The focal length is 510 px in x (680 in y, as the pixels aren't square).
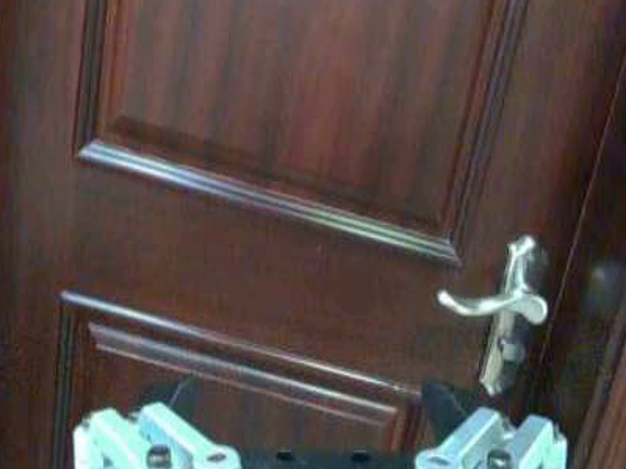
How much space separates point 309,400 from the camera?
2.066 feet

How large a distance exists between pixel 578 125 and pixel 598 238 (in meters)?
0.094

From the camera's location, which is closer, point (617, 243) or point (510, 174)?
point (617, 243)

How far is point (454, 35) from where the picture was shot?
55.1 cm

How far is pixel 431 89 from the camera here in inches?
22.14

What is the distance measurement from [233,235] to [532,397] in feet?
1.246

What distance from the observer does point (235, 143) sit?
1.871 ft

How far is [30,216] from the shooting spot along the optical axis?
577 millimetres

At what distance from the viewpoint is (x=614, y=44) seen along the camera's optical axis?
1.808 ft

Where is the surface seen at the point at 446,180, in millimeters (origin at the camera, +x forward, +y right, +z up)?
(582, 149, 46)

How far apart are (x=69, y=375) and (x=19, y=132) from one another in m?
0.229

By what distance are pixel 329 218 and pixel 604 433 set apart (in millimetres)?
320

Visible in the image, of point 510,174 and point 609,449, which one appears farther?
point 510,174

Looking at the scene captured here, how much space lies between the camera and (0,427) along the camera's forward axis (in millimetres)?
630

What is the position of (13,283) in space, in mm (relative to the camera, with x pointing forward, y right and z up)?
(592, -360, -44)

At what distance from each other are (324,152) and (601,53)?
30.2cm

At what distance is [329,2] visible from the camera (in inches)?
21.38

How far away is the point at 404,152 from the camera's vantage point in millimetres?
576

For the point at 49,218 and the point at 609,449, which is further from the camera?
the point at 49,218

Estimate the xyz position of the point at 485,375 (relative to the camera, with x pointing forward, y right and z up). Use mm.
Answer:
(617, 203, -125)

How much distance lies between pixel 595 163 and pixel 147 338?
1.748 ft
